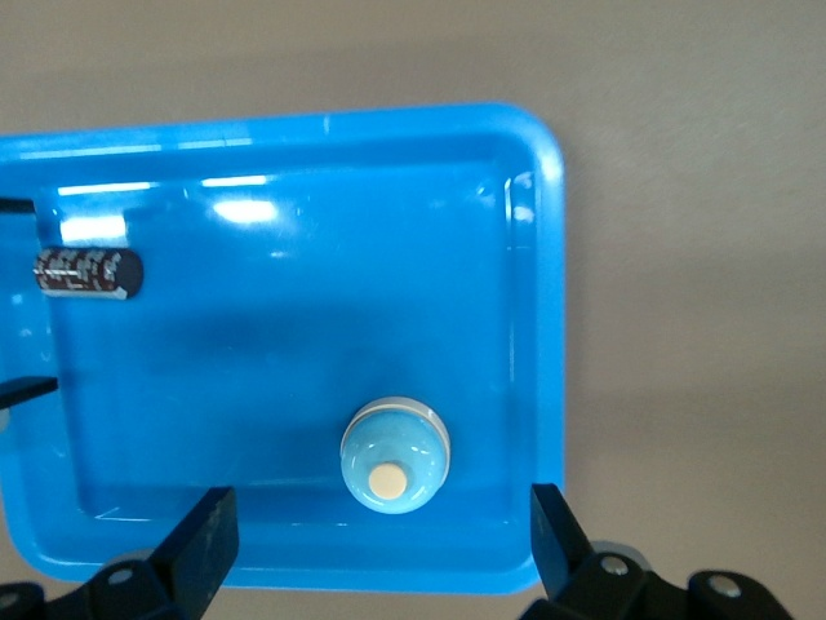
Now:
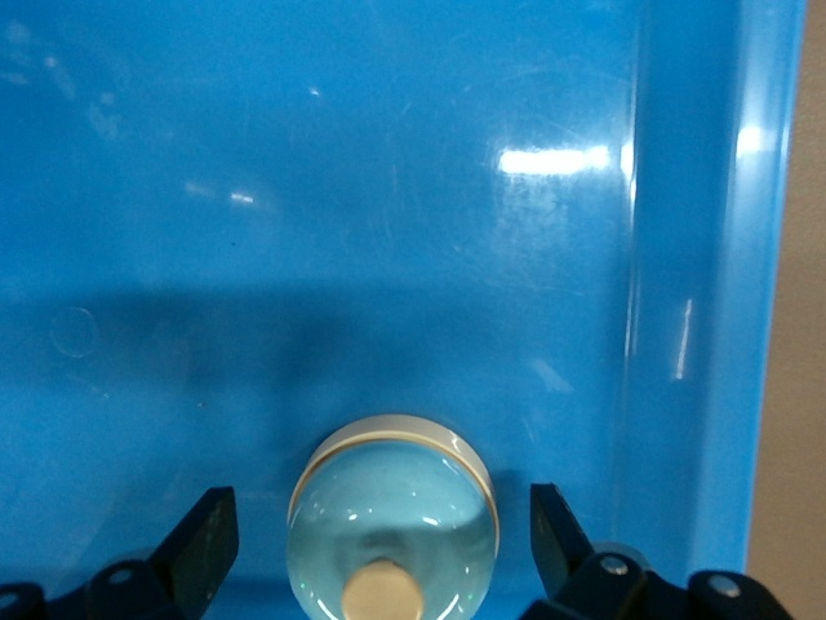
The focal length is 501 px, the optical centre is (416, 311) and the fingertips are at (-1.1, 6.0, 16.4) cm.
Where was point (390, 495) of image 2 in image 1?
[391, 434]
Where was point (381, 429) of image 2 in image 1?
[388, 403]
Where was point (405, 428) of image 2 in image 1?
[401, 403]
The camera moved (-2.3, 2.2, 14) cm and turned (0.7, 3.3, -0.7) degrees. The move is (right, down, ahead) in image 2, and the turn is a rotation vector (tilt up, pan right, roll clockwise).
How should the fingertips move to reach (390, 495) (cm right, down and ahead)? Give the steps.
Same point in image 1: (391, 434)
Lens distortion: small
Without the rotation = (391, 434) rotated by (-0.7, -3.3, 0.7) degrees = (360, 441)
Parallax in y = 441 − 495 = -54 px
Pixels from centre = 441 − 311 = 130 px
Depth = (focal length × move down − pixels from centre × move ahead) / parallax = (501 × 2.2 − 130 × 14) / (-54) = (1102.2 − 1820) / (-54) = -717.8 / (-54) = 13.3 cm
Right of the camera = (x − centre x) × depth / focal length = (390 − 416) × 13.3 / 501 = -0.7 cm
Down from the camera = (y − centre y) × depth / focal length = (495 − 311) × 13.3 / 501 = 4.9 cm
From the fingertips = (right, down, depth) − fingertips = (-0.7, 4.9, 13.3) − (-1.1, 6.0, 16.4) = (0.4, -1.1, -3.1) cm
Would closing now pinch that exact spot? maybe
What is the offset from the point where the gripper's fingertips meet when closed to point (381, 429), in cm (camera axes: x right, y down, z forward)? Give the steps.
Same point in image 1: (388, 403)
Lens distortion: small
Without the rotation = (388, 403) rotated by (-0.7, -3.3, 0.7) degrees = (358, 409)
Parallax in x = 358 − 381 = -23 px
Pixels from centre = 358 − 416 = -58 px
Depth = (focal length × move right − pixels from centre × move ahead) / parallax = (501 × (-2.3) − (-58) × 14) / (-23) = (-1152.3 − (-812)) / (-23) = -340.3 / (-23) = 14.8 cm
Right of the camera = (x − centre x) × depth / focal length = (381 − 416) × 14.8 / 501 = -1.0 cm
Down from the camera = (y − centre y) × depth / focal length = (429 − 311) × 14.8 / 501 = 3.5 cm
From the fingertips = (right, down, depth) − fingertips = (-1.0, 3.5, 14.8) − (-1.1, 6.0, 16.4) = (0.1, -2.5, -1.6) cm
Would closing now pinch that exact spot? no
